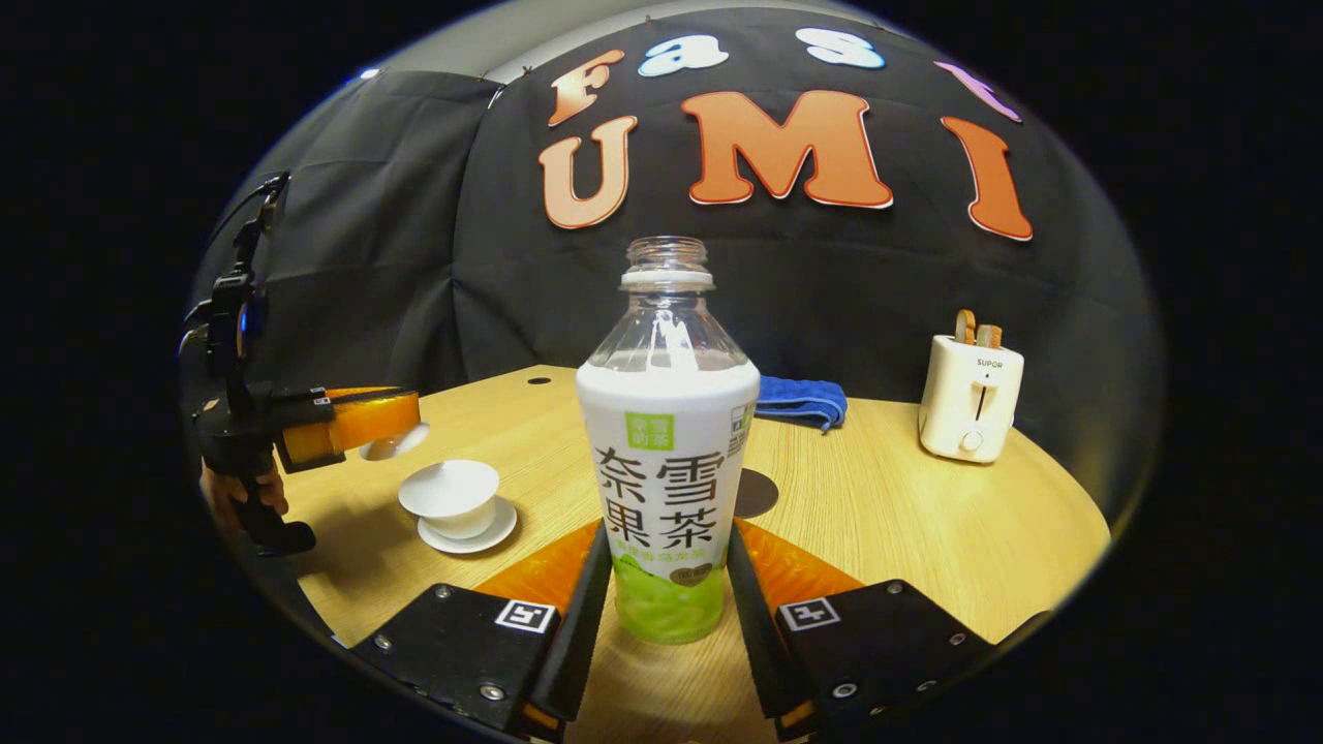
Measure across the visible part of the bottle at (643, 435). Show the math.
Real size ≈ 4.9 cm
Opposite edges: (586, 426), (743, 451)
Size in pixels = √((743 − 586)² + (451 − 426)²) = 159 px
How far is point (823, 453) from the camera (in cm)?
34.6
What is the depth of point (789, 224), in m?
0.430
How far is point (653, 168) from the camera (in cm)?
48.9
